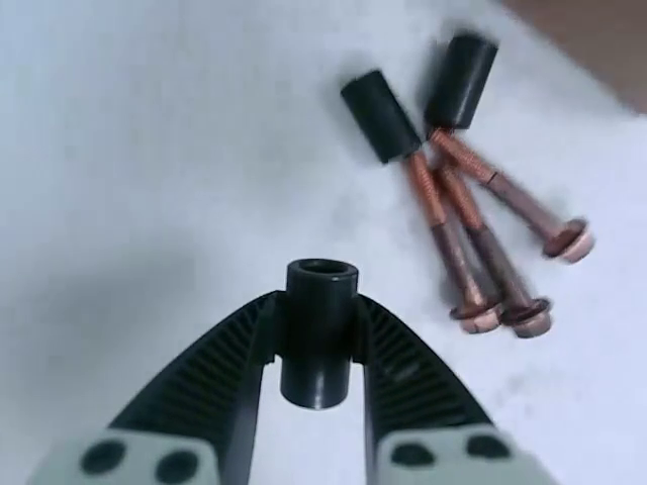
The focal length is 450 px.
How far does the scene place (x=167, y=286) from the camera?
18.1 cm

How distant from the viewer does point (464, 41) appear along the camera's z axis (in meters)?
0.166

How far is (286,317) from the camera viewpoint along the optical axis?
13.3 centimetres

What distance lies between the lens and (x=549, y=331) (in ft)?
0.611

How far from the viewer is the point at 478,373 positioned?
0.611 feet

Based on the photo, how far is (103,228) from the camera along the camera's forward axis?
179 mm

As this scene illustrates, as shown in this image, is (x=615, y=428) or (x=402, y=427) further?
(x=615, y=428)

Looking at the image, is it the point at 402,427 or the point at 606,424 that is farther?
the point at 606,424

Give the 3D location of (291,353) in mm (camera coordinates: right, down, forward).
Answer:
(-12, 32, 132)

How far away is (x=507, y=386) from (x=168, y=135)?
169 millimetres

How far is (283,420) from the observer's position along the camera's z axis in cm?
18.5

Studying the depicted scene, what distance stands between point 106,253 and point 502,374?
0.545 feet

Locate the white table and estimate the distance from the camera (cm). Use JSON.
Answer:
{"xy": [121, 121], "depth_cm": 17.7}

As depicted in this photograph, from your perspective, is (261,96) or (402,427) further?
(261,96)

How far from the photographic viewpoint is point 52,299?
180mm

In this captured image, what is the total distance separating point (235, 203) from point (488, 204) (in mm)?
101

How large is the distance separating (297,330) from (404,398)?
0.045m

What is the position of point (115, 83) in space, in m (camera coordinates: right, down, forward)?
(-0.084, -0.062, 0.177)
